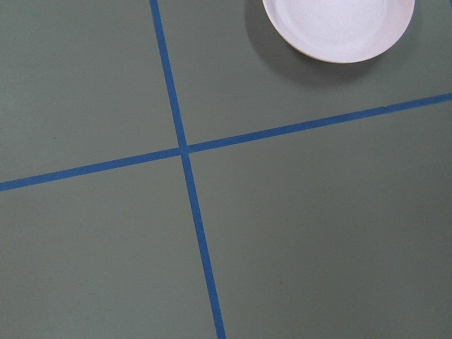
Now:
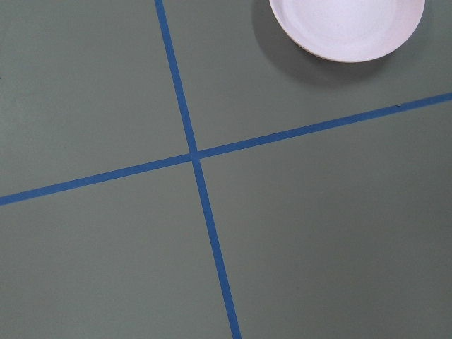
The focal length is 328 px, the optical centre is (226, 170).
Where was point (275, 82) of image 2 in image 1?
[266, 80]
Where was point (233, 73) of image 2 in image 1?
[224, 70]
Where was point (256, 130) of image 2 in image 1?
[246, 126]
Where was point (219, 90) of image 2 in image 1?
[210, 85]
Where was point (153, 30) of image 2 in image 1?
[146, 23]
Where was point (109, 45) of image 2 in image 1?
[101, 37]
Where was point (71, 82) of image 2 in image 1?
[62, 72]
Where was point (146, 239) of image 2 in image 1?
[133, 231]
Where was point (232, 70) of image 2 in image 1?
[224, 66]
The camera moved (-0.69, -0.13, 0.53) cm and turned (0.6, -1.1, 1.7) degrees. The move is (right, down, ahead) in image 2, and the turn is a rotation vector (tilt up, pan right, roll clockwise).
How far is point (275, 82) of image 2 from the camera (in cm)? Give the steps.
In image 1: (266, 80)
Lens distortion: small
Without the rotation = (266, 80) rotated by (-0.6, 1.1, -1.7) degrees = (270, 82)
Shift in x = 270 - 275 = -5 px, too small to triangulate
Depth by eye ≈ 42.7 cm
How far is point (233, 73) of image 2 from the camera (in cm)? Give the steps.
In image 1: (224, 70)
Lens distortion: small
Without the rotation = (224, 70) rotated by (-0.6, 1.1, -1.7) degrees = (227, 74)
Shift in x = 227 - 233 = -6 px, too small to triangulate
Depth by eye ≈ 42.8 cm
